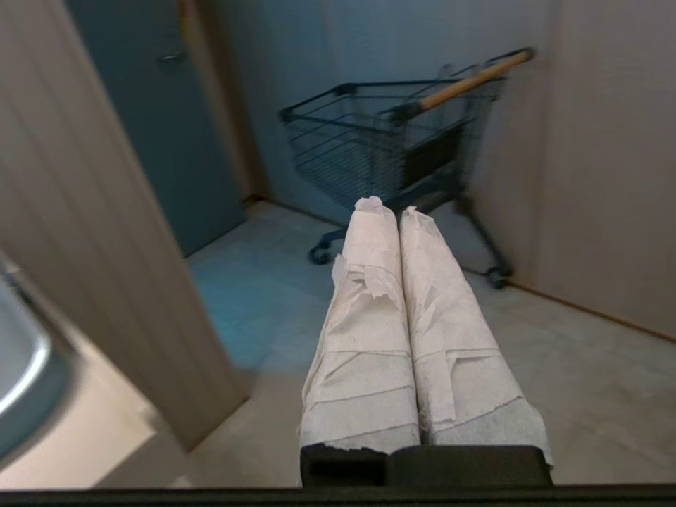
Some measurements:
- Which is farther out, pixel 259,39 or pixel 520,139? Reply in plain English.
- pixel 259,39
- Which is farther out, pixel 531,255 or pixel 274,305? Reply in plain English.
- pixel 274,305
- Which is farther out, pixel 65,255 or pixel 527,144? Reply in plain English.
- pixel 527,144
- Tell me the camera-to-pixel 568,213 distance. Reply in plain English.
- Maybe 4.9 feet.
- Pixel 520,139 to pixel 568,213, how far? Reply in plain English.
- It comes to 1.0 feet.
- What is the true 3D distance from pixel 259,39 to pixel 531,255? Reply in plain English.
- roughly 4.8 feet
